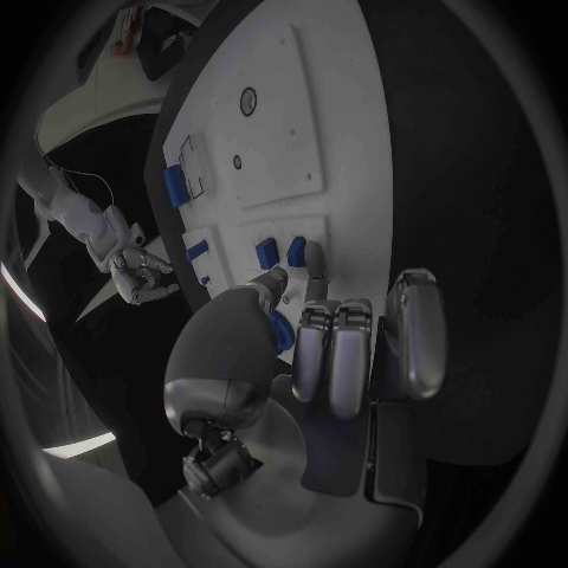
Prompt: what depth is the point at x=195, y=225 at
Use centimetres. Round it.
Response: 28 cm

Prompt: what depth is the point at x=366, y=236 at
Use centimetres. Round it.
Response: 11 cm

Prompt: what depth is the point at x=343, y=185 at
Use centimetres. Round it.
Response: 11 cm

Prompt: what depth is the point at x=259, y=218 at
Use centimetres. Round it.
Response: 17 cm

Prompt: what depth is the point at x=244, y=214 at
Use centimetres. Round it.
Response: 18 cm

Prompt: what depth is the point at x=323, y=218 at
Use centimetres. Round it.
Response: 12 cm

Prompt: What's the distance to the point at x=378, y=275 from the camera position? Use centimetres. Round it.
Response: 12 cm

Prompt: If I drew a straight line from the point at x=378, y=275 to the point at x=343, y=185, how long would it be? Use centimetres. Round it.
Response: 6 cm

